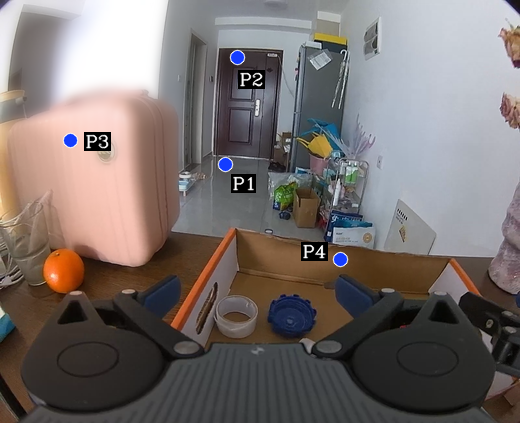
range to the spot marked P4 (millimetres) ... 302
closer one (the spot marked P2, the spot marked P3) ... spot marked P3
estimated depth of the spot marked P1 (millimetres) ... 4033
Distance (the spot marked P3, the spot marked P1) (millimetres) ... 3911
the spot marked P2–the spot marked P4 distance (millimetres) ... 4531
